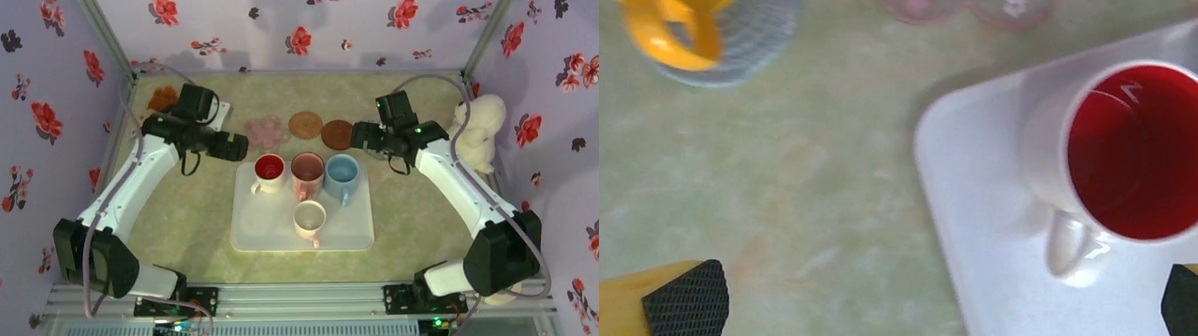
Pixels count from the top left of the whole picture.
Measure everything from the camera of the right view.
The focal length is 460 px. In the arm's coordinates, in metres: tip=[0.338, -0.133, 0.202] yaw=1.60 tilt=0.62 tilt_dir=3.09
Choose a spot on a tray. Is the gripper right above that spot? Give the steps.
Tray: at (1008, 324)
Going straight down, the gripper lands at: (927, 197)
Gap right in the image ≈ 0.049 m
Gap up in the image ≈ -0.076 m
Image right, in the arm's axes = (cos(yaw), sin(yaw)) = (cos(1.60), sin(1.60)) = (-0.029, 1.000)
Image up, in the arm's axes = (-sin(yaw), cos(yaw)) = (-1.000, -0.029)
Move = gap right × image right + gap up × image up = 0.049 × (-0.029, 1.000) + (-0.076) × (-1.000, -0.029) = (0.075, 0.051) m
Target = tip + move = (0.338, -0.133) + (0.075, 0.051) = (0.413, -0.082) m
Distance to move = √(0.075² + 0.051²) = 0.091 m
Lined up (within 0.02 m)? 0.091 ≥ 0.02, so no
